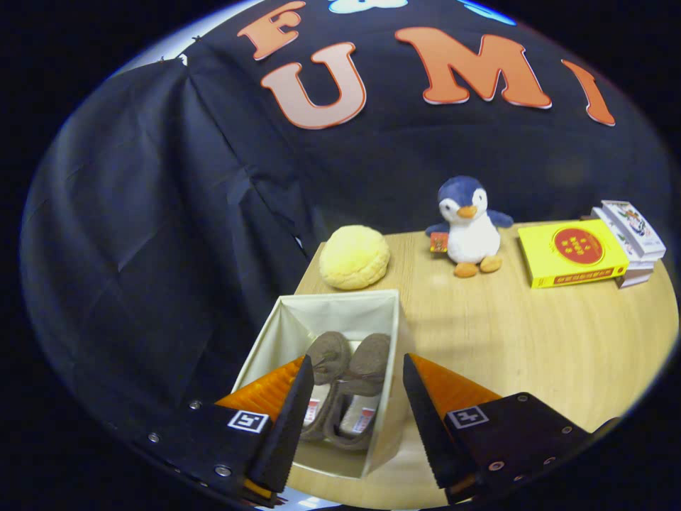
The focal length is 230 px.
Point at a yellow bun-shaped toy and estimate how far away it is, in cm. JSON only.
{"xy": [355, 256], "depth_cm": 47.0}
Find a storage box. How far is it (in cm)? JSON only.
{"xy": [364, 313], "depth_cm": 32.1}
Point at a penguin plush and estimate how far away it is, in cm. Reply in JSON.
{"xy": [472, 222], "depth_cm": 40.7}
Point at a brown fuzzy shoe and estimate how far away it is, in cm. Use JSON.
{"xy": [330, 350], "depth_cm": 34.2}
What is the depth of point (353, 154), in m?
0.622
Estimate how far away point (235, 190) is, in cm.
72.2
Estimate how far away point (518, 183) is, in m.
0.498
